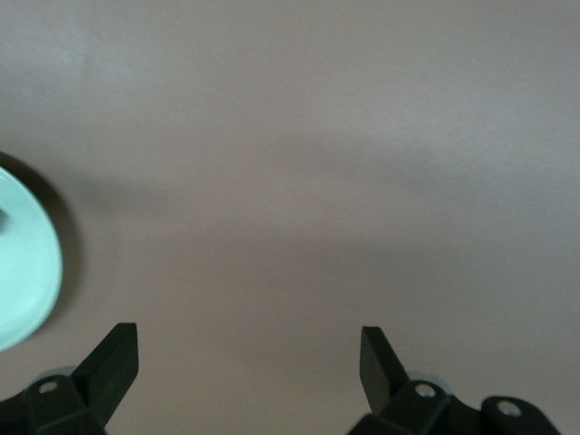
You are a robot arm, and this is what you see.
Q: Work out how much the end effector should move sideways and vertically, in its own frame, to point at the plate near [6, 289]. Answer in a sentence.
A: Go 0.242m to the left and 0.035m down.
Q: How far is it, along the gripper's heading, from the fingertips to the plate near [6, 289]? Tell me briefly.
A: Close to 0.188m.
